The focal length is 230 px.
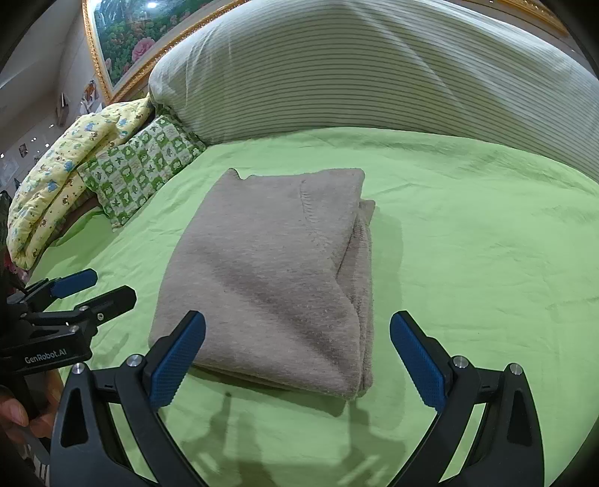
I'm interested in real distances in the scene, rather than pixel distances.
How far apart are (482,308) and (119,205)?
29.12 inches

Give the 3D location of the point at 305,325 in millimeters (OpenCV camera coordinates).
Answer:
(5, 56, 162)

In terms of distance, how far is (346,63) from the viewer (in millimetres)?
295

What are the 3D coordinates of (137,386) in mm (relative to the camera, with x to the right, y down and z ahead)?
(-54, 46, 53)

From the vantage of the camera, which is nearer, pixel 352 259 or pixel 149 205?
pixel 352 259

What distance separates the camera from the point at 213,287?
206 millimetres

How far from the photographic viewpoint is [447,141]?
1.023 ft

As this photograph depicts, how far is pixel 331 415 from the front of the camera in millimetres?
153

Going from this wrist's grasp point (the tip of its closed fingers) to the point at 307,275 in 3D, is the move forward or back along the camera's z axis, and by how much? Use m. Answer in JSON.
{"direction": "forward", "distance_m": 0.045}

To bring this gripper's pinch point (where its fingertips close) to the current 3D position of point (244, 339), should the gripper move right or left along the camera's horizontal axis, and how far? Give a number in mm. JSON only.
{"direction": "left", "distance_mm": 44}

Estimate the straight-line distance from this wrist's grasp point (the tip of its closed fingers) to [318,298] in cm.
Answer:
3.7

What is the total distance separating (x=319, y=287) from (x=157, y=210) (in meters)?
0.459

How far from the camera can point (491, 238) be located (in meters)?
0.214

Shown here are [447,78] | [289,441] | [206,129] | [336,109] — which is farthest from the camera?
[206,129]

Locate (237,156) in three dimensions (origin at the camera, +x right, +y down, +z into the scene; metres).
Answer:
(-0.134, -0.205, 0.468)

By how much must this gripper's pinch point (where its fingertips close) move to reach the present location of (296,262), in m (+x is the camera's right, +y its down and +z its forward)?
(-0.003, -0.026, 0.056)

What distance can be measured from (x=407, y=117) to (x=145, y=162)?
623mm

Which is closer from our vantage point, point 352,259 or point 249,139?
point 352,259

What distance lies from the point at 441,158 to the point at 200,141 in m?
0.594

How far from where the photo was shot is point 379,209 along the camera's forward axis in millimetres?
293

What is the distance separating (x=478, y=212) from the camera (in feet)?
0.800

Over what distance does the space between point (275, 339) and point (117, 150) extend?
2.088 ft

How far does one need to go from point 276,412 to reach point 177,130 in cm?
67.8

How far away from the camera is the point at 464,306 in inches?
7.11

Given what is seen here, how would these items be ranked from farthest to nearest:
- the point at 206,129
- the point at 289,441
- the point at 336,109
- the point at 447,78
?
the point at 206,129 > the point at 336,109 > the point at 447,78 > the point at 289,441

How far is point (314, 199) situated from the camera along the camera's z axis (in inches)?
9.81
